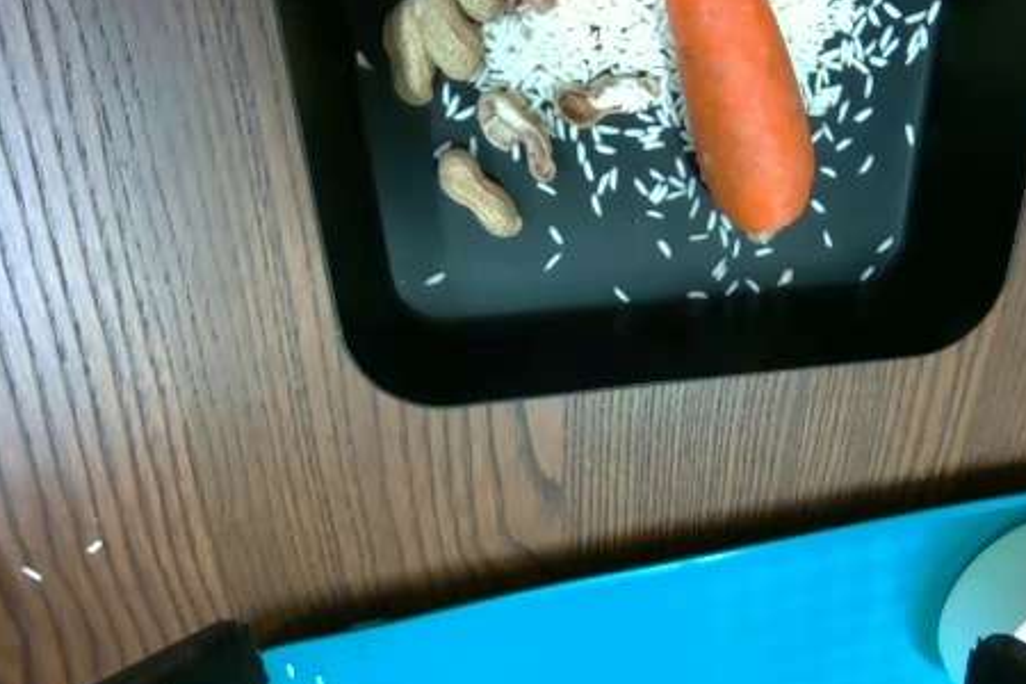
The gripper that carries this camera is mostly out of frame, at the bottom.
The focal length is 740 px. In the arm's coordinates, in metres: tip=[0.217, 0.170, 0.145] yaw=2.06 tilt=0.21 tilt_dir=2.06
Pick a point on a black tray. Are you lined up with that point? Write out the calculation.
Black tray: pixel (518, 331)
Where the gripper would land: (511, 299)
Gap right in the image: about 0.002 m
Gap up in the image: about -0.010 m
Image right, in the arm's axes = (cos(yaw), sin(yaw)) = (cos(2.06), sin(2.06)) = (-0.470, 0.883)
Image up, in the arm's axes = (-sin(yaw), cos(yaw)) = (-0.883, -0.470)
Move = gap right * image right + gap up * image up = 0.002 * (-0.470, 0.883) + (-0.010) * (-0.883, -0.470) = (0.008, 0.006) m
Target = tip + move = (0.217, 0.170) + (0.008, 0.006) = (0.225, 0.176) m
Length of the move = sqrt(0.008^2 + 0.006^2) = 0.010 m
Lined up (within 0.02 m)? 0.010 < 0.02, so yes
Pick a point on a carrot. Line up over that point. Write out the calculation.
Carrot: pixel (742, 90)
Where the gripper would land: (511, 299)
Gap right in the image: about 0.059 m
Gap up in the image: about 0.060 m
Image right, in the arm's axes = (cos(yaw), sin(yaw)) = (cos(2.06), sin(2.06)) = (-0.470, 0.883)
Image up, in the arm's axes = (-sin(yaw), cos(yaw)) = (-0.883, -0.470)
Move = gap right * image right + gap up * image up = 0.059 * (-0.470, 0.883) + 0.060 * (-0.883, -0.470) = (-0.081, 0.024) m
Target = tip + move = (0.217, 0.170) + (-0.081, 0.024) = (0.136, 0.194) m
Length of the move = sqrt((-0.081)^2 + 0.024^2) = 0.084 m
Lined up before the move (within 0.02 m)? 0.084 >= 0.02, so no
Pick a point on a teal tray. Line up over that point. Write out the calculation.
Teal tray: pixel (721, 680)
Where the gripper would land: (511, 299)
Gap right in the image: about 0.081 m
Gap up in the image: about -0.179 m
Image right, in the arm's axes = (cos(yaw), sin(yaw)) = (cos(2.06), sin(2.06)) = (-0.470, 0.883)
Image up, in the arm's axes = (-sin(yaw), cos(yaw)) = (-0.883, -0.470)
Move = gap right * image right + gap up * image up = 0.081 * (-0.470, 0.883) + (-0.179) * (-0.883, -0.470) = (0.120, 0.156) m
Target = tip + move = (0.217, 0.170) + (0.120, 0.156) = (0.337, 0.326) m
Length of the move = sqrt(0.120^2 + 0.156^2) = 0.197 m
Lined up before the move (within 0.02 m)? 0.197 >= 0.02, so no
